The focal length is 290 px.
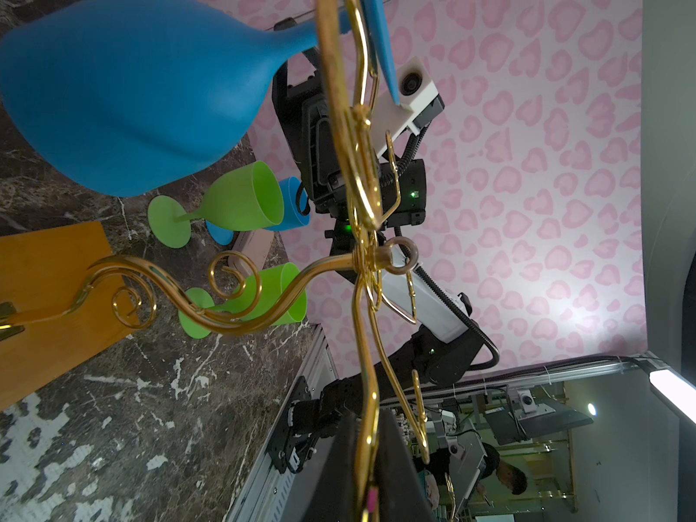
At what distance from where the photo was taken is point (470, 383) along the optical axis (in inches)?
35.86

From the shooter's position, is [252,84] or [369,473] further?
[252,84]

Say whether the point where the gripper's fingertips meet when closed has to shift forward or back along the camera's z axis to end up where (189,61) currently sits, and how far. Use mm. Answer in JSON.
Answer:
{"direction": "forward", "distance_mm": 39}

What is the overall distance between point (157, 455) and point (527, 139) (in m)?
0.921

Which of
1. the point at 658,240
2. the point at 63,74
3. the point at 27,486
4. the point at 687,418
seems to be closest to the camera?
the point at 63,74

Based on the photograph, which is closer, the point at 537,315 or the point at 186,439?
the point at 186,439

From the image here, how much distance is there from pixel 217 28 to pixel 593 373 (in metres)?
1.112

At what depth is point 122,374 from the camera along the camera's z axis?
347 mm

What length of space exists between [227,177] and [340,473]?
0.392m

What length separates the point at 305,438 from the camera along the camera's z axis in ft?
2.143

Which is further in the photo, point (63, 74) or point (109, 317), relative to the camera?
point (109, 317)

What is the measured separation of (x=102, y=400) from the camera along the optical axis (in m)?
0.324

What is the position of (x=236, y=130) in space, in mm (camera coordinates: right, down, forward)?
(-59, -65, 160)

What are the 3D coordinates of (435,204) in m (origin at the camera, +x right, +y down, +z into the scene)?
(0.244, -0.146, 0.798)

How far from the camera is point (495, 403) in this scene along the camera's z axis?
0.919 metres

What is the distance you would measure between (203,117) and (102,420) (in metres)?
0.336

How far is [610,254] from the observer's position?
0.761m

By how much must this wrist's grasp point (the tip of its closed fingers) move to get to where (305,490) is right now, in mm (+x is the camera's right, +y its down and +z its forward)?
(-97, 427, 564)

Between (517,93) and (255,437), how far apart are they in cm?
90.6

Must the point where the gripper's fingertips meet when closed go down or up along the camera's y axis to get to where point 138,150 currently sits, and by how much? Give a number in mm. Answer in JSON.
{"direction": "up", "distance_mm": 102}

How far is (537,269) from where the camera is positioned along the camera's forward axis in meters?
0.803

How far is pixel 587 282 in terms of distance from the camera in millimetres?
789

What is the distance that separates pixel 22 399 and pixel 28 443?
1.39 inches

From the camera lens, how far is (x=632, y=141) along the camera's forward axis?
0.680m

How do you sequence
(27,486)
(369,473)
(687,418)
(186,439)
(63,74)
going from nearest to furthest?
(369,473) < (63,74) < (27,486) < (186,439) < (687,418)

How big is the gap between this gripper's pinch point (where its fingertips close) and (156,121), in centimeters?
15.3

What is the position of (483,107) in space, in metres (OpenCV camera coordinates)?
(0.338, -0.357, 0.708)
